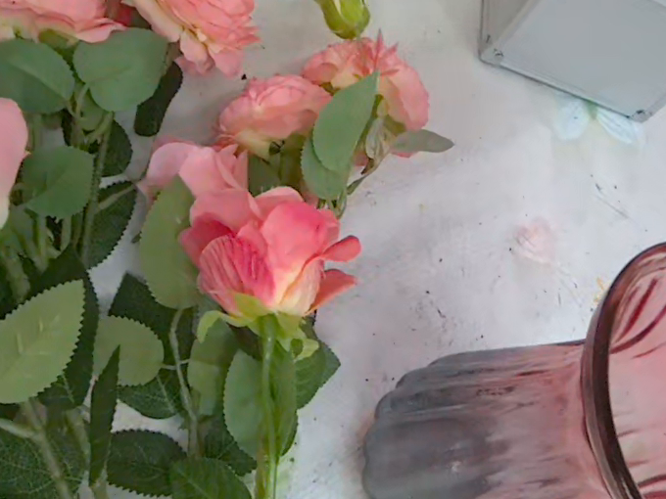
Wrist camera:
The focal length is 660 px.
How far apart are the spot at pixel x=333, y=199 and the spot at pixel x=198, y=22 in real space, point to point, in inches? Around 4.1 in
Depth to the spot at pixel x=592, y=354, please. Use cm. Around 18.6 cm
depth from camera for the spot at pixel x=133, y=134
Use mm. Around 398 mm
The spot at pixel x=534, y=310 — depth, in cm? Around 42.6 cm
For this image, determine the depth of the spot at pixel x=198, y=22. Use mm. Around 346 mm
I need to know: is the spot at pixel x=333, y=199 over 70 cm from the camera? No
